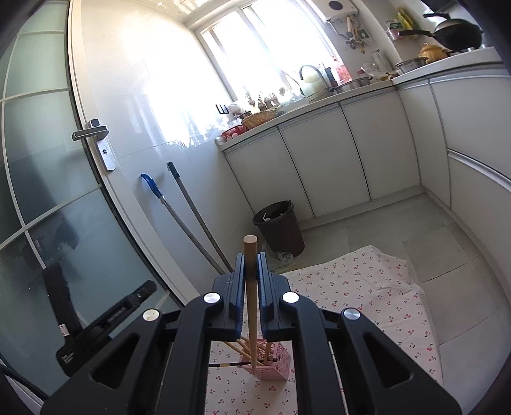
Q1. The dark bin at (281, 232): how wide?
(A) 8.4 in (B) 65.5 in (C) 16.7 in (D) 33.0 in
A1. (A) 8.4 in

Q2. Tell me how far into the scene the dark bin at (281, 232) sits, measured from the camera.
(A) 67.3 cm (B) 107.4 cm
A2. (B) 107.4 cm

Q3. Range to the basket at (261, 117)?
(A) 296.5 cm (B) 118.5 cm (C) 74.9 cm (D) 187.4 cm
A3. (B) 118.5 cm

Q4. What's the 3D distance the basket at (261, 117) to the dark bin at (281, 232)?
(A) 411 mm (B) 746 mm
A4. (B) 746 mm

